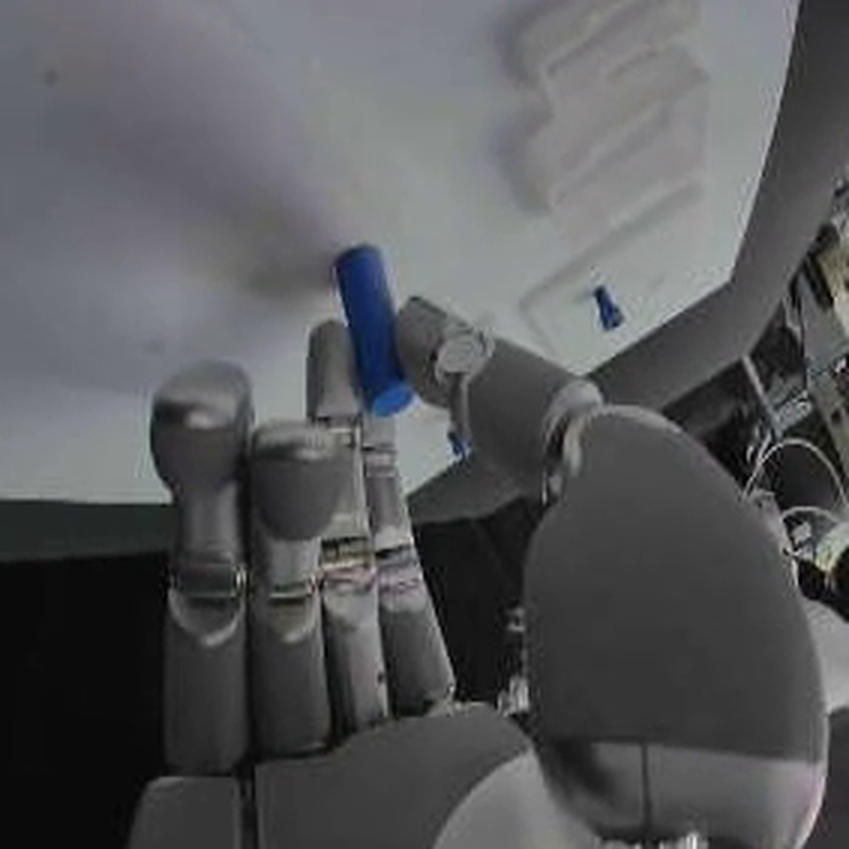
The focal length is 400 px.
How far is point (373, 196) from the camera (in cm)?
11.9
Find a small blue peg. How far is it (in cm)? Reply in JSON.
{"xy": [373, 325], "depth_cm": 11.4}
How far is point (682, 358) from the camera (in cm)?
44.8
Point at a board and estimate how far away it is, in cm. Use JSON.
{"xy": [172, 151], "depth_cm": 7.6}
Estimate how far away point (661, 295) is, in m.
0.266
